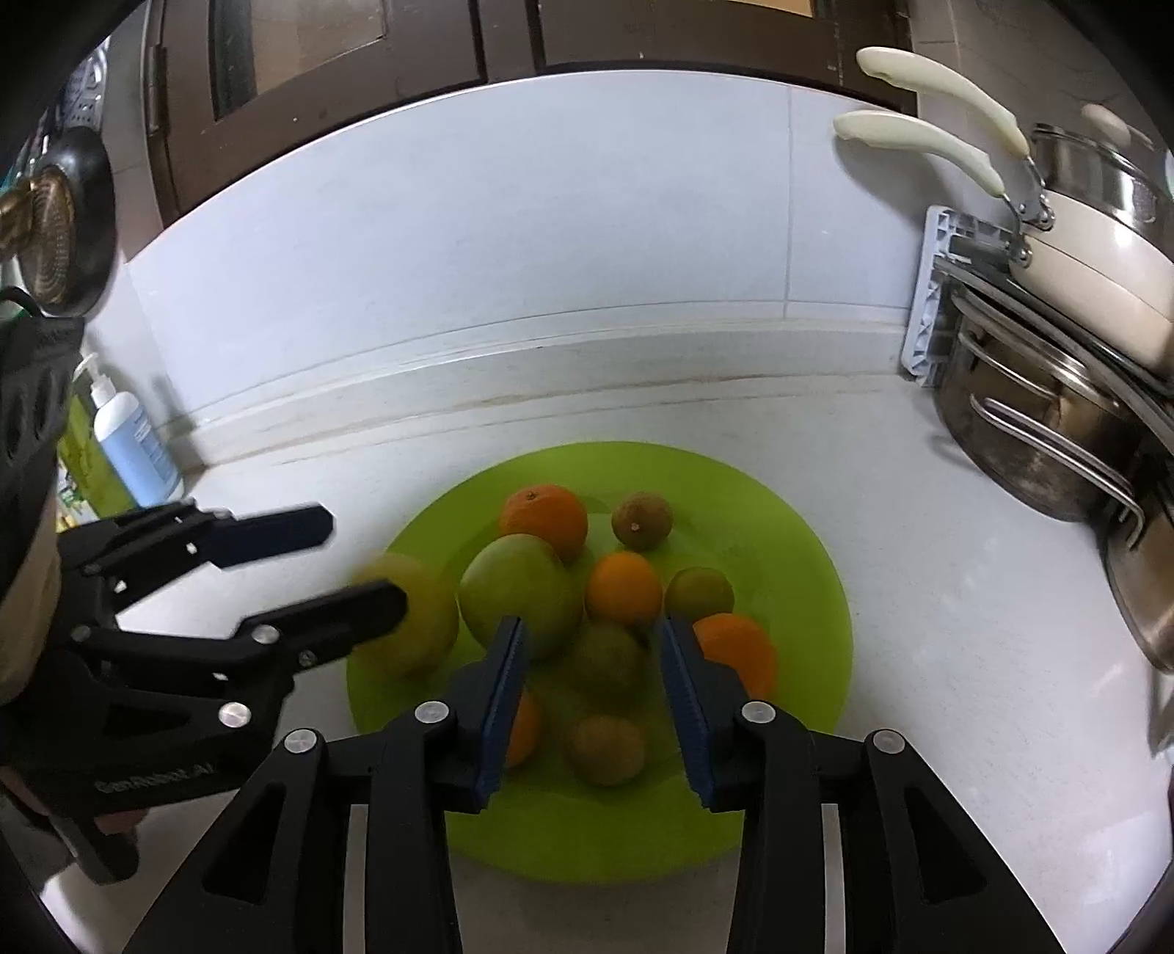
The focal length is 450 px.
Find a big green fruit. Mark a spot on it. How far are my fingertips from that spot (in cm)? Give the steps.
Where the fingertips would meet: at (598, 628), depth ≈ 12.9 cm
Big green fruit: at (519, 574), depth ≈ 16.1 cm
Ahead = object depth − fingertip depth = 16.1 − 12.9 = 3.2 cm
Right of the fingertips ≈ -2.8 cm
Down from the fingertips ≈ -1.1 cm
Total distance = √(ahead² + right² + down²) = √(3.2² + (-2.8)² + (-1.1)²) = 4.4 cm
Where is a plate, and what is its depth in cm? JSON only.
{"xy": [548, 826], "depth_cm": 12.4}
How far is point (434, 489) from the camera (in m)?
0.279
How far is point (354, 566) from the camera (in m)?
0.237
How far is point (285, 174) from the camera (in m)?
0.205
